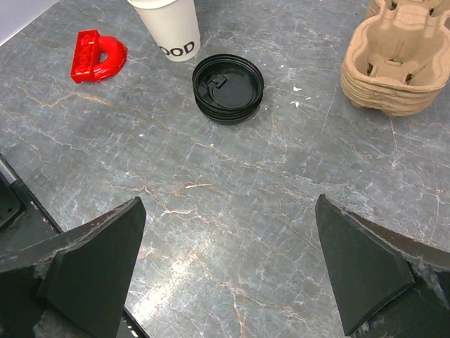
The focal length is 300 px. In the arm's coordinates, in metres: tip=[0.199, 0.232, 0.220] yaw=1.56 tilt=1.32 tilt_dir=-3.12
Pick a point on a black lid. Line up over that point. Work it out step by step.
Black lid: at (226, 77)
Where the gripper would land: (259, 263)
Error right in the image ≈ -0.031 m
Error up in the image ≈ 0.236 m
Image right, in the arm's axes = (cos(yaw), sin(yaw)) = (cos(1.56), sin(1.56)) = (0.011, 1.000)
Image up, in the arm's axes = (-sin(yaw), cos(yaw)) = (-1.000, 0.011)
Move = error right × image right + error up × image up = -0.031 × (0.011, 1.000) + 0.236 × (-1.000, 0.011) = (-0.236, -0.028) m
Target = tip + move = (0.199, 0.232) + (-0.236, -0.028) = (-0.037, 0.204) m
Distance to move = √((-0.236)² + (-0.028)²) = 0.238 m
Lined up before moving (within 0.02 m)? 0.238 ≥ 0.02, so no
